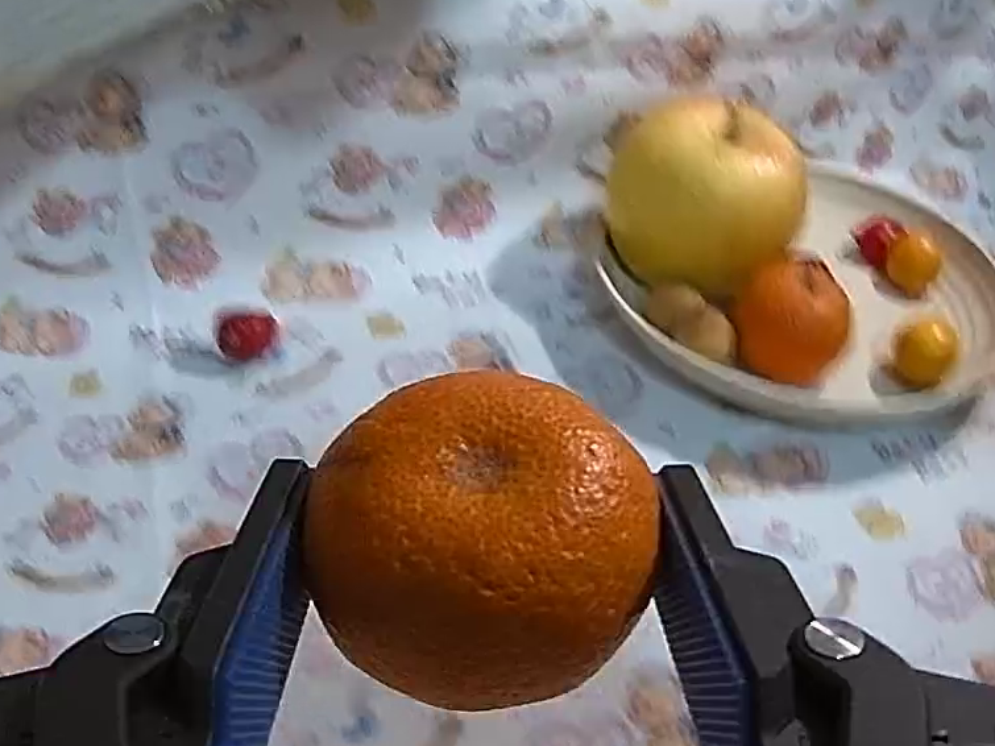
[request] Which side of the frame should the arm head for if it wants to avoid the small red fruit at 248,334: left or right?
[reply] Right.
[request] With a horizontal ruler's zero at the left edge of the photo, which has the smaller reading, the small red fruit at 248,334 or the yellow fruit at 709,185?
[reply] The small red fruit.
